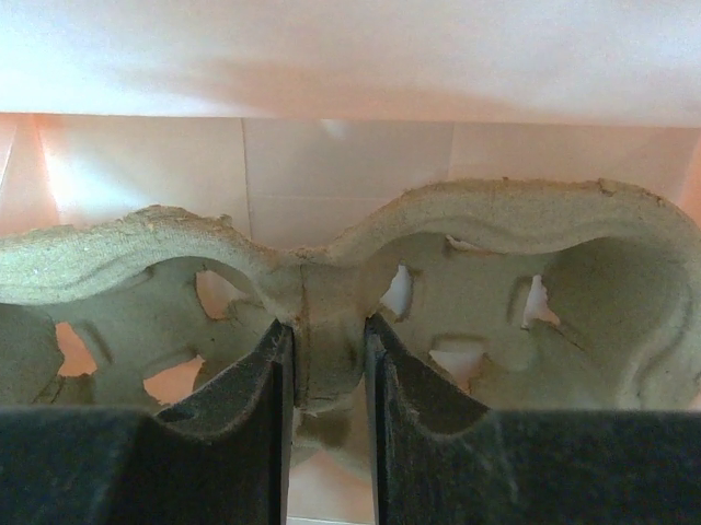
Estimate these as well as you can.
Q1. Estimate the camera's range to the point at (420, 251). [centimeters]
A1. 16.0 centimeters

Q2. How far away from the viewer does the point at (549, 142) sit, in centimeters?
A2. 15.7 centimeters

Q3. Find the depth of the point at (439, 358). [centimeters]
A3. 18.2 centimeters

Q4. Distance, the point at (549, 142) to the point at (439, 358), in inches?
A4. 3.4 inches

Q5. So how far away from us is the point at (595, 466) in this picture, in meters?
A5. 0.031 meters

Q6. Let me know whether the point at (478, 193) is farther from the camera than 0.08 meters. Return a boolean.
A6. True

